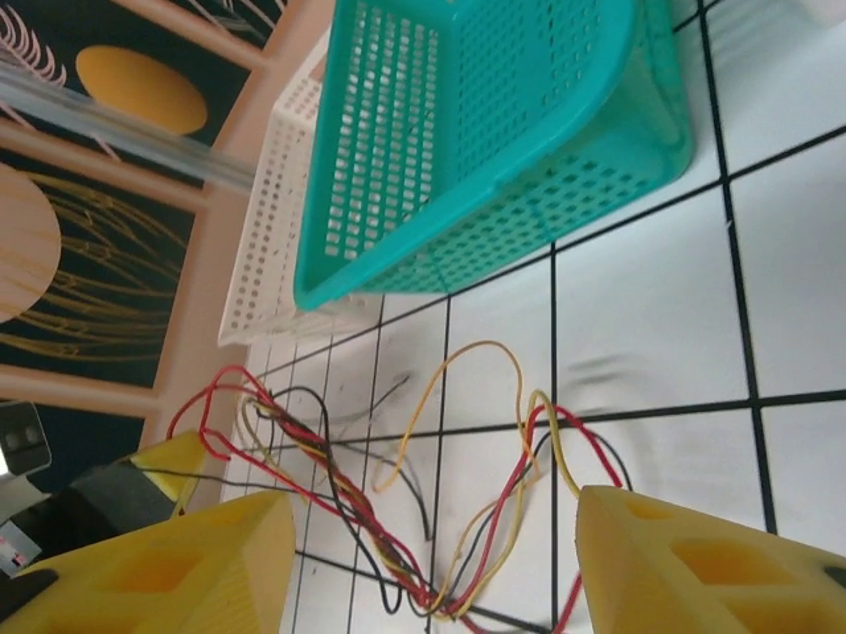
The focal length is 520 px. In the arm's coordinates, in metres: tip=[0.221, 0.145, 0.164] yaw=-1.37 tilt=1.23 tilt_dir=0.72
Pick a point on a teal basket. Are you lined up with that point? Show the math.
Teal basket: at (485, 126)
Going straight down, the gripper lands at: (815, 549)
Error right in the picture ≈ -0.119 m
Error up in the picture ≈ 0.304 m
Picture right, in the arm's axes = (cos(yaw), sin(yaw)) = (cos(-1.37), sin(-1.37)) = (0.199, -0.980)
Picture up, in the arm's axes = (-sin(yaw), cos(yaw)) = (0.980, 0.199)
Move = error right · picture right + error up · picture up = -0.119 · (0.199, -0.980) + 0.304 · (0.980, 0.199) = (0.274, 0.177) m
Target = tip + move = (0.221, 0.145) + (0.274, 0.177) = (0.495, 0.322) m
Length of the move = √(0.274² + 0.177²) = 0.326 m
Lined up (within 0.02 m)? 0.326 ≥ 0.02, so no
